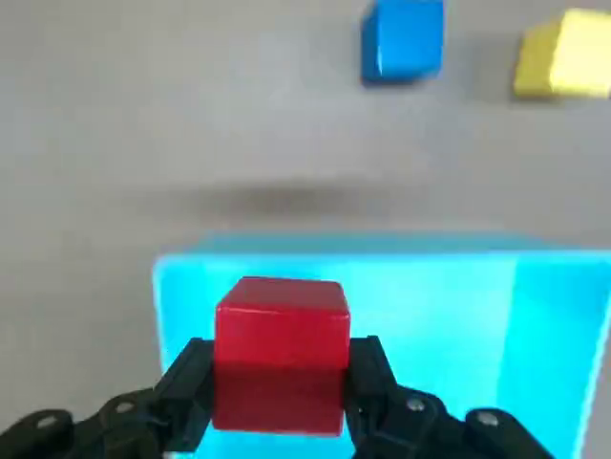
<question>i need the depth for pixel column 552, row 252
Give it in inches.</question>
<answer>Approx. 10.0 inches.</answer>
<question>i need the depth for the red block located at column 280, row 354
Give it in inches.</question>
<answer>Approx. 4.6 inches.</answer>
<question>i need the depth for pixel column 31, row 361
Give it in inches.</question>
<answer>Approx. 14.0 inches.</answer>
